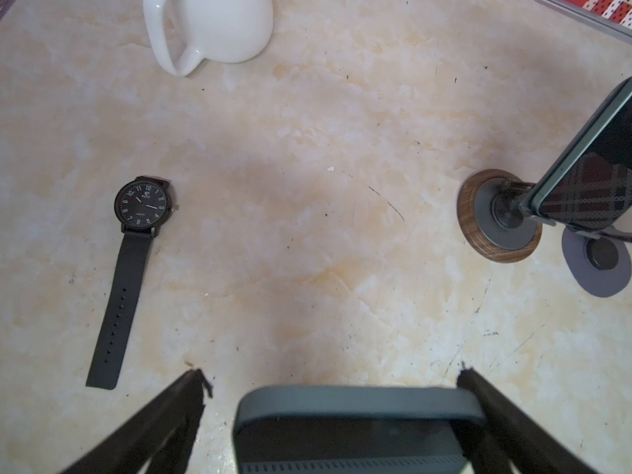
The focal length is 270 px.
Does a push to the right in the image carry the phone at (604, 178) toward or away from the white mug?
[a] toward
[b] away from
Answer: b
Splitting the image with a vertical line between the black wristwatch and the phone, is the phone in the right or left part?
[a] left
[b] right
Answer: b
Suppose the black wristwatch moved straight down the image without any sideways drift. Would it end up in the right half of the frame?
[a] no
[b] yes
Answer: a
